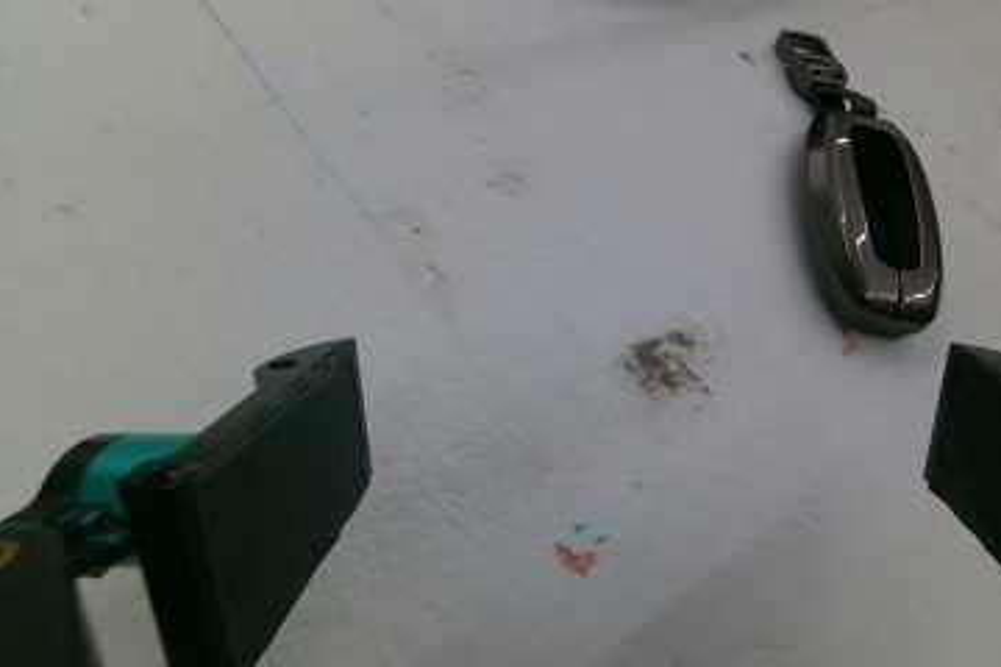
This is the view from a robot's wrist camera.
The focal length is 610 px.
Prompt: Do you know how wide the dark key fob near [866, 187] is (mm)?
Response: 39 mm

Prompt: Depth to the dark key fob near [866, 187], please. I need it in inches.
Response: The camera is 7.3 in from the dark key fob near [866, 187].

